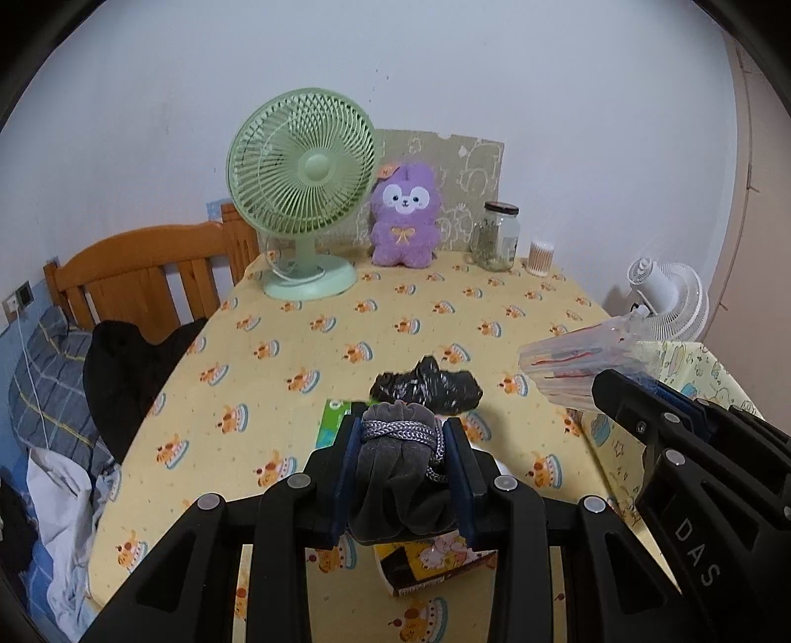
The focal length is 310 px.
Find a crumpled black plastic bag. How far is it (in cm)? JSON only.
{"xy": [428, 387], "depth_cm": 27.3}
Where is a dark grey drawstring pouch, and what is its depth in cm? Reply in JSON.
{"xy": [397, 474], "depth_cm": 10.1}
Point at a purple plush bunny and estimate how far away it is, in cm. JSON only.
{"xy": [402, 217], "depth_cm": 53.7}
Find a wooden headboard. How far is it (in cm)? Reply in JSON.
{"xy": [143, 262], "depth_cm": 57.3}
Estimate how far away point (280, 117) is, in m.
0.270
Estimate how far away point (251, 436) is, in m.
0.251
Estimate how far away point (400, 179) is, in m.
0.540
